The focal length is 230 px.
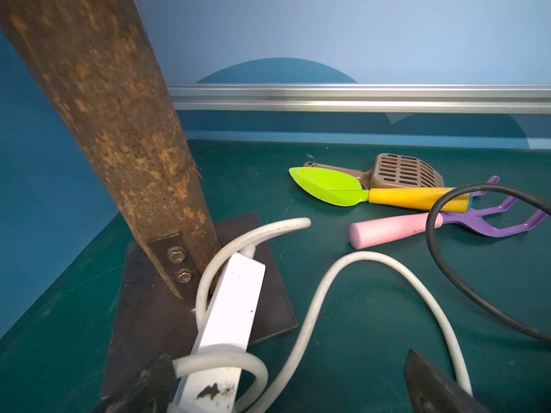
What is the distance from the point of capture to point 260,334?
16.8 cm

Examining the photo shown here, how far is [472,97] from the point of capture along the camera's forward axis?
12.04 inches

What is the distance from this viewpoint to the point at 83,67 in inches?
3.74

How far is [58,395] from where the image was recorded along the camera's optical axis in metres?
0.15

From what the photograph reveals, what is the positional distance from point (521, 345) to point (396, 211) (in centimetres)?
14.2

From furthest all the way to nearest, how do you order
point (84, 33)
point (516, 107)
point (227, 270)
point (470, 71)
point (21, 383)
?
1. point (470, 71)
2. point (516, 107)
3. point (21, 383)
4. point (227, 270)
5. point (84, 33)

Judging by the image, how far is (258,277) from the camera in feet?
0.46

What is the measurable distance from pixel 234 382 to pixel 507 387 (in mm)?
177

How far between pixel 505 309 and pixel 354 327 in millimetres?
124

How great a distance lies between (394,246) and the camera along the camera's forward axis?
222mm

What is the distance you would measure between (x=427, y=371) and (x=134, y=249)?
25.3 cm

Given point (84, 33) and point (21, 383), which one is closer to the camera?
point (84, 33)

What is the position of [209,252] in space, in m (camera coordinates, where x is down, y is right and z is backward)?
(0.032, -0.047, -0.168)

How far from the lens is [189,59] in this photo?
376 mm

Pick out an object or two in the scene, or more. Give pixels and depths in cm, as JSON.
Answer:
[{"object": "post", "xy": [112, 143], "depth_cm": 11.1}, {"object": "white strip", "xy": [226, 321], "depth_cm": 11.8}, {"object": "bench", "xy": [373, 321], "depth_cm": 17.1}, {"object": "plate", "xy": [276, 304], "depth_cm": 18.4}]

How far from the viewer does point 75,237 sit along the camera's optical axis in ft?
0.86

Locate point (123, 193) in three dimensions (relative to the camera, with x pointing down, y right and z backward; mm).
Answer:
(-6, -79, -126)

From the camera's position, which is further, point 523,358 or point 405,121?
point 405,121
